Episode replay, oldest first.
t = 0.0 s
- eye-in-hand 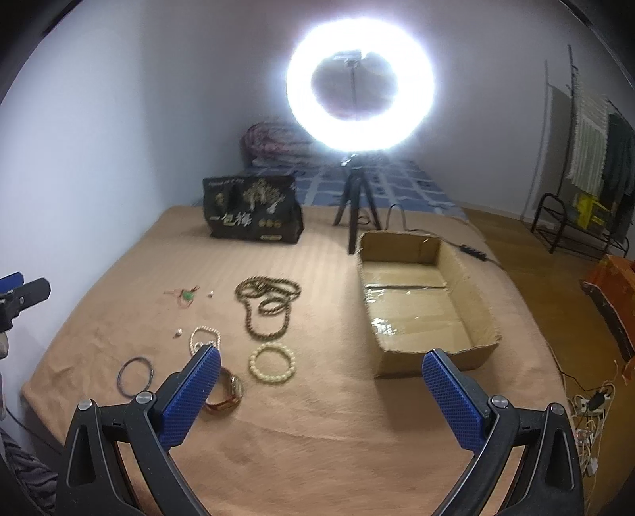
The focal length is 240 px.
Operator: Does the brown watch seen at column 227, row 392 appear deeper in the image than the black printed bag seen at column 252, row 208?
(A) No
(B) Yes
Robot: A
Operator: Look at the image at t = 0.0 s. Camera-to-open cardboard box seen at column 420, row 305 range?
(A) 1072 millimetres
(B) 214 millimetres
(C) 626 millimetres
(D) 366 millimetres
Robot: D
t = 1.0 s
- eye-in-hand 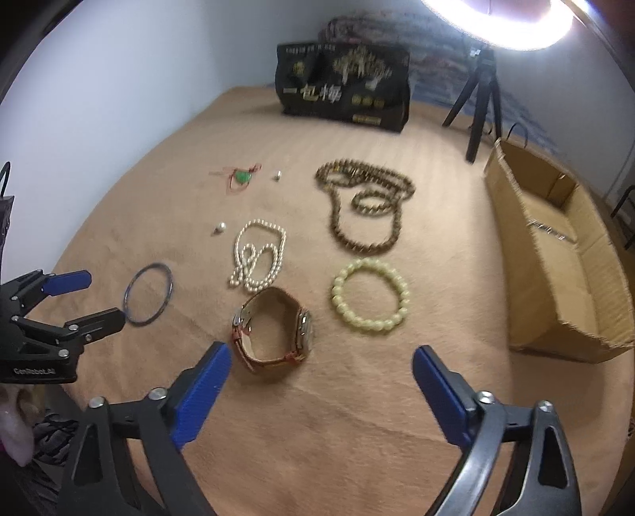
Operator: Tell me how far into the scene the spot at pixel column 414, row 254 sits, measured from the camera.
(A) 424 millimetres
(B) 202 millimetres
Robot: B
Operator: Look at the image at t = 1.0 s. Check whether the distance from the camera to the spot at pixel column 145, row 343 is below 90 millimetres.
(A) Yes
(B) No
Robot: B
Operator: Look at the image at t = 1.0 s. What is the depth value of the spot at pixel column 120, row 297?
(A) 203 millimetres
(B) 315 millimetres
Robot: A
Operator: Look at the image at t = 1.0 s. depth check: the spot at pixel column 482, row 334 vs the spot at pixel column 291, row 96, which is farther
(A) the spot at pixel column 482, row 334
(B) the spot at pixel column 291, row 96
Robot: B
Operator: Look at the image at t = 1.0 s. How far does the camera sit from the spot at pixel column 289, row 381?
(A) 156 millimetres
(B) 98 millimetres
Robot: A
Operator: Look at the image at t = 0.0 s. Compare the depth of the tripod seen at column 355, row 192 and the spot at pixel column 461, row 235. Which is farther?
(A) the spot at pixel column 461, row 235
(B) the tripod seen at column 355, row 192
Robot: A
